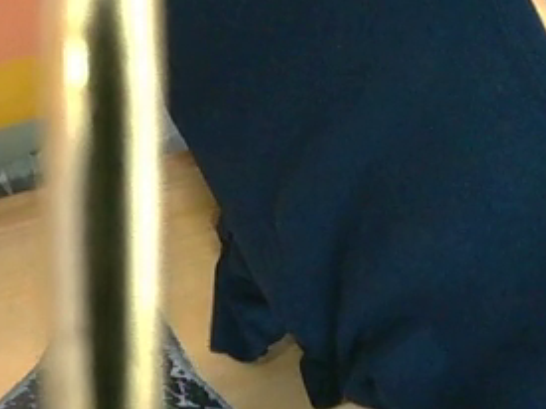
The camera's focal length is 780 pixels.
Can you tell how far the point at column 481, row 288 is from the camera in inches? Use a full sentence. -> The range from the camera to the point at column 481, row 288 is 16.3 inches.
Measure the point at column 447, row 306 to the point at column 481, row 288, straight line. Use inches. Use a full sentence. -> The distance of the point at column 447, row 306 from the point at column 481, row 288 is about 1.2 inches.
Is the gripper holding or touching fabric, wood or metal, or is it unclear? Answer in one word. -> Unclear
How long would a straight line from the navy t-shirt at column 409, row 96 to the point at column 253, row 108 be in inches? Use a full sentence. -> In the real scene, the navy t-shirt at column 409, row 96 and the point at column 253, row 108 are separated by 4.2 inches, point to point.
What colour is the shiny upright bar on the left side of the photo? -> The shiny upright bar is gold.
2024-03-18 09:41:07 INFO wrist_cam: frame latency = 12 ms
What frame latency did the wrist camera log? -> The wrist camera logged a frame latency of 12 ms.
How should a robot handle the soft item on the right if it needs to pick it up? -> It should pinch a fold or edge gently and lift slowly so that the fabric doesn't snag or slip.
